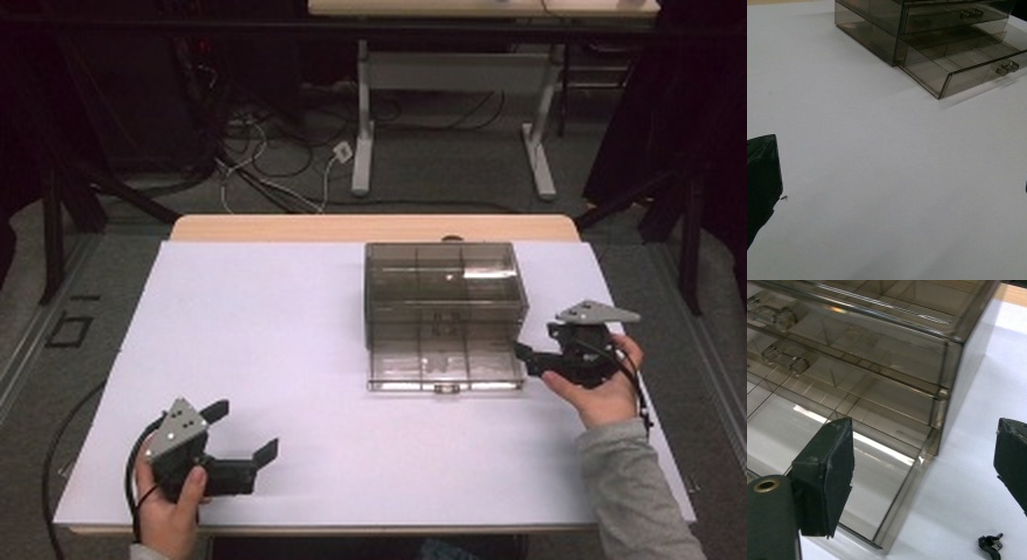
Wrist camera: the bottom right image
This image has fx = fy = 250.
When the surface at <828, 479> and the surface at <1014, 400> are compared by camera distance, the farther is the surface at <1014, 400>.
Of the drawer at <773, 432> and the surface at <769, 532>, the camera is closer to the surface at <769, 532>.
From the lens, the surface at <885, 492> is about 17.6 cm away.
